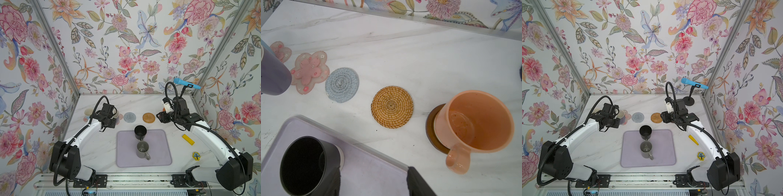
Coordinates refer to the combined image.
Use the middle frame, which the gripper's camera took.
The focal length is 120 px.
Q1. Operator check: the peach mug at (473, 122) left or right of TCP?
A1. right

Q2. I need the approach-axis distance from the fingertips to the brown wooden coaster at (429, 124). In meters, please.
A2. 0.177 meters

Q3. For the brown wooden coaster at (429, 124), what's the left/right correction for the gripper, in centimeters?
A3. 12.9 centimeters right

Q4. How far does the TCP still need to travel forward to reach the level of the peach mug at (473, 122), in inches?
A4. 6.0 inches

